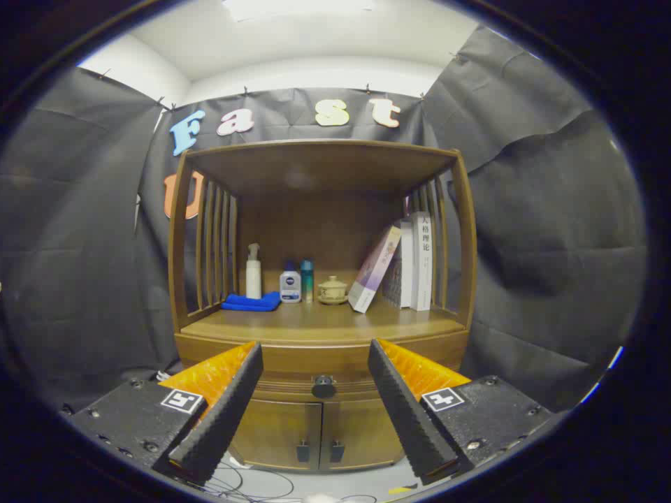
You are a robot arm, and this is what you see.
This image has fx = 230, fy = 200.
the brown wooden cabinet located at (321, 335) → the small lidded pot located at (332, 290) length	0.310 m
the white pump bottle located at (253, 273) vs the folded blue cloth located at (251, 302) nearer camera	the folded blue cloth
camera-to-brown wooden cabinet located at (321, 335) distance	0.385 m
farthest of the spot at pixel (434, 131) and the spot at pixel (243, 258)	the spot at pixel (434, 131)
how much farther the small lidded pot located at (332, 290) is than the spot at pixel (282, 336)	0.319 m
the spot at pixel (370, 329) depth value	0.418 m
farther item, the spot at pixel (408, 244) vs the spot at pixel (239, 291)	the spot at pixel (239, 291)
